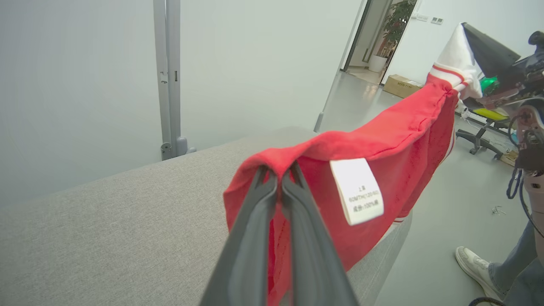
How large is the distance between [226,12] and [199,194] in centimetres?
49.6

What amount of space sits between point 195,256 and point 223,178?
0.559ft

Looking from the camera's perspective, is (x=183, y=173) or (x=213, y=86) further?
(x=213, y=86)

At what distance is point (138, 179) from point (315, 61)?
808mm

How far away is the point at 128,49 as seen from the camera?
464 mm

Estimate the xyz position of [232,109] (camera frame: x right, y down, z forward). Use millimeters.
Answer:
(-138, -135, 752)

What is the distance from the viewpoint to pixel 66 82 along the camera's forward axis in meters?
0.42

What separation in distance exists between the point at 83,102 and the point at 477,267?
145.2 cm

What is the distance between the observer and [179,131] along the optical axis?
649 millimetres

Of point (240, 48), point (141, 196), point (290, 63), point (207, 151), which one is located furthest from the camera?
point (290, 63)

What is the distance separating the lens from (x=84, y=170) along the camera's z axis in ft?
1.75

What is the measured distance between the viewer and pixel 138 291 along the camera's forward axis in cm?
25.6

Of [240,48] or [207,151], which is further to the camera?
[240,48]

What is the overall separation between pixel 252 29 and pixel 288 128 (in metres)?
0.35

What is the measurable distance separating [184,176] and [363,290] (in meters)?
0.39

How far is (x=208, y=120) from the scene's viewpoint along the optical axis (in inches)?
28.03

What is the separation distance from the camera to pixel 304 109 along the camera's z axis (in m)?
1.03

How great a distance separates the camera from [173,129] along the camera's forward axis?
2.074 feet

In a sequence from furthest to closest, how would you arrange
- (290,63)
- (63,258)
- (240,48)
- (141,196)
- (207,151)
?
(290,63) > (240,48) > (207,151) > (141,196) > (63,258)

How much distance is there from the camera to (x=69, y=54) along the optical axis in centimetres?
40.1

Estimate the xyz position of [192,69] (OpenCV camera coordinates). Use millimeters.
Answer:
(-224, -222, 589)

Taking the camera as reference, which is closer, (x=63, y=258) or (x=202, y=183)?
(x=63, y=258)

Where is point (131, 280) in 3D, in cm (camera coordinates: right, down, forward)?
(-18.3, 17.6, 26.3)
